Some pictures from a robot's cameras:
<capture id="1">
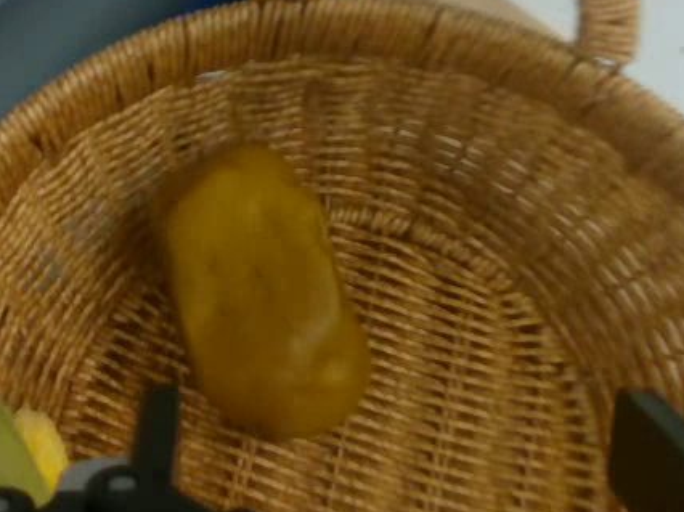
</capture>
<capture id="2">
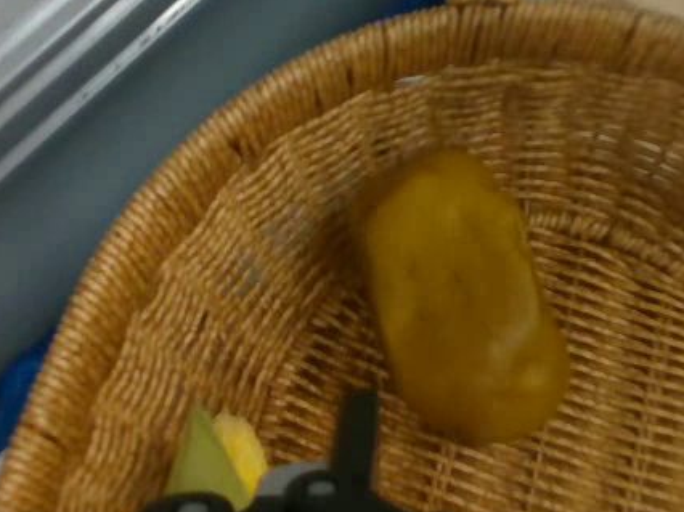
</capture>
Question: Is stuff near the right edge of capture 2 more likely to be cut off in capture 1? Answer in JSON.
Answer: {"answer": "no"}

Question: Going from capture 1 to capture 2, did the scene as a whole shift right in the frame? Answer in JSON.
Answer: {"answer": "yes"}

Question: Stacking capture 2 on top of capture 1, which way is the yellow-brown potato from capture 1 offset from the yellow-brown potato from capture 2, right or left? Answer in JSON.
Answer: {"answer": "left"}

